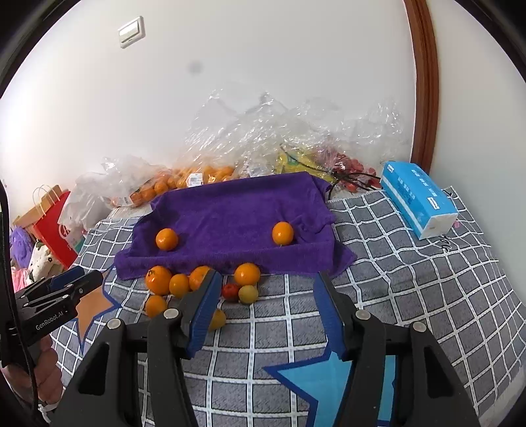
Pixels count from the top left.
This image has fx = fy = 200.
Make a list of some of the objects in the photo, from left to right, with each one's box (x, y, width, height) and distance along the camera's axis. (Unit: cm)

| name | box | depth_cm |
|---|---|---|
| purple towel | [115, 172, 241, 107] | 35.9 |
| orange fruit | [130, 191, 14, 16] | 46.0 |
| orange fruit | [141, 187, 15, 15] | 48.5 |
| orange fruit | [144, 295, 23, 23] | 22.1 |
| orange fruit | [145, 266, 27, 29] | 24.8 |
| orange fruit | [154, 180, 15, 15] | 49.7 |
| orange fruit | [155, 228, 24, 23] | 31.6 |
| orange fruit | [166, 176, 12, 13] | 51.8 |
| orange fruit | [169, 274, 21, 25] | 24.5 |
| orange fruit | [189, 266, 21, 25] | 24.7 |
| yellow-green fruit | [208, 309, 18, 22] | 21.2 |
| red fruit | [221, 283, 18, 19] | 24.2 |
| orange fruit | [234, 263, 26, 23] | 25.2 |
| yellow-green fruit | [238, 285, 20, 19] | 23.3 |
| orange fruit | [272, 221, 22, 24] | 29.4 |
| blue tissue pack | [381, 161, 77, 78] | 23.8 |

